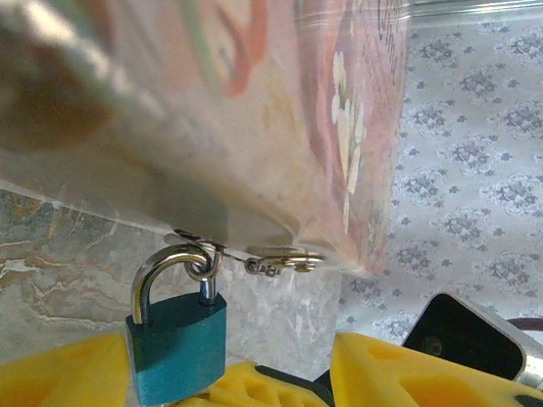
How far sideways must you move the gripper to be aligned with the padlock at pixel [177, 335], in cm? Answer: 1.3 cm to the left
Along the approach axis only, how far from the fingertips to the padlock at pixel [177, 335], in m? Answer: about 0.005 m
